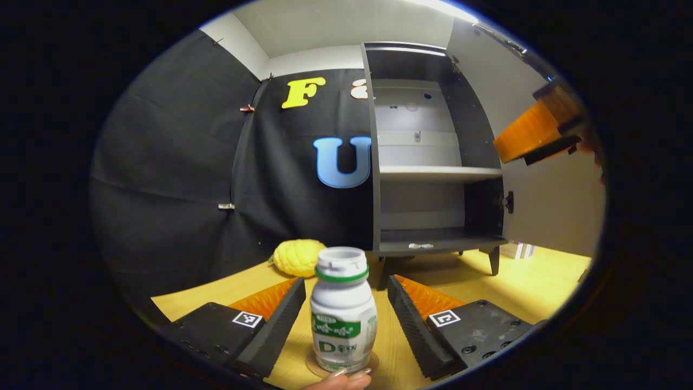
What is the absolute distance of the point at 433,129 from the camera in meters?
0.627

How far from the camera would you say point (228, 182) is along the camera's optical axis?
87.2cm

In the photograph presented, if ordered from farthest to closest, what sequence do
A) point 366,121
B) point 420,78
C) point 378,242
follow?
point 366,121, point 420,78, point 378,242

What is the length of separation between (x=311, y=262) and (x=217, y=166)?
0.821 meters

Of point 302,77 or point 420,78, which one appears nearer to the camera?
point 420,78

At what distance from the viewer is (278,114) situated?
0.946 m

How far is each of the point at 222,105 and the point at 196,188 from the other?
59.7 cm

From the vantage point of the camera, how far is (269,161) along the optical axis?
0.889 m

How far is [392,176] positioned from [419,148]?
310mm

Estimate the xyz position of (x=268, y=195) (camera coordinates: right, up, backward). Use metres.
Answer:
(-0.424, 0.010, -0.892)

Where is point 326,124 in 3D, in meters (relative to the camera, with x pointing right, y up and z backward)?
(-0.106, 0.463, -0.900)

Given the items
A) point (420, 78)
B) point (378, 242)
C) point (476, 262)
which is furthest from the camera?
point (420, 78)

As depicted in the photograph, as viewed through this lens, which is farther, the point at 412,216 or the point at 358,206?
the point at 358,206

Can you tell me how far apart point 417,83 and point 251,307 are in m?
1.020

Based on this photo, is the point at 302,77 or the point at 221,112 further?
the point at 302,77

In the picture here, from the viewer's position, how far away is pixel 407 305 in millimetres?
87

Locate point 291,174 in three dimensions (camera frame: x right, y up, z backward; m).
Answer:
(-0.288, 0.138, -0.885)

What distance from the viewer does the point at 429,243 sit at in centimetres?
40.6

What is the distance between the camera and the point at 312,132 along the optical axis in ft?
2.962

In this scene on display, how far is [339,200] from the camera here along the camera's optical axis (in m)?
0.854

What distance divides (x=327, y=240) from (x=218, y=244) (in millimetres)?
653

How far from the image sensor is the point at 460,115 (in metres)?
0.513

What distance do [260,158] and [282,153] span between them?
151mm
